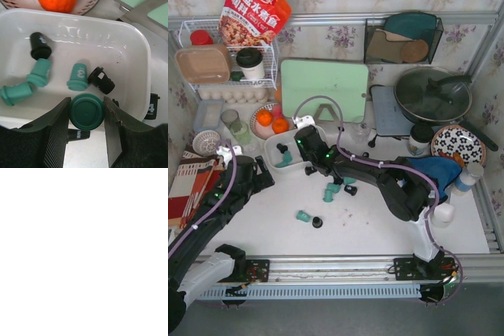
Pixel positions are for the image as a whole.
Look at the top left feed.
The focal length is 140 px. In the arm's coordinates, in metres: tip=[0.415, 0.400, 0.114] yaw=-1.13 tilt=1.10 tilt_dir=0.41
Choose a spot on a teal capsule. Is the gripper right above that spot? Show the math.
Teal capsule: pixel (87, 111)
Spot straight below the gripper: (82, 101)
Gap right in the image ≈ 0.005 m
Gap up in the image ≈ -0.011 m
Image right, in the arm's axes = (cos(yaw), sin(yaw)) = (cos(-1.13), sin(-1.13)) = (0.427, -0.904)
Image up, in the arm's axes = (-sin(yaw), cos(yaw)) = (0.904, 0.427)
Move = gap right × image right + gap up × image up = 0.005 × (0.427, -0.904) + (-0.011) × (0.904, 0.427) = (-0.008, -0.009) m
Target = tip + move = (0.415, 0.400) + (-0.008, -0.009) = (0.407, 0.391) m
Distance to move = √((-0.008)² + (-0.009)²) = 0.012 m
Lined up (within 0.02 m)? 0.012 < 0.02, so yes
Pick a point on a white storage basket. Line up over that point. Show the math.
White storage basket: pixel (142, 59)
Spot straight below the gripper: (82, 101)
Gap right in the image ≈ 0.096 m
Gap up in the image ≈ 0.072 m
Image right, in the arm's axes = (cos(yaw), sin(yaw)) = (cos(-1.13), sin(-1.13)) = (0.427, -0.904)
Image up, in the arm's axes = (-sin(yaw), cos(yaw)) = (0.904, 0.427)
Move = gap right × image right + gap up × image up = 0.096 × (0.427, -0.904) + 0.072 × (0.904, 0.427) = (0.106, -0.056) m
Target = tip + move = (0.415, 0.400) + (0.106, -0.056) = (0.521, 0.344) m
Distance to move = √(0.106² + (-0.056)²) = 0.120 m
Already lined up (within 0.02 m)? 0.120 ≥ 0.02, so no
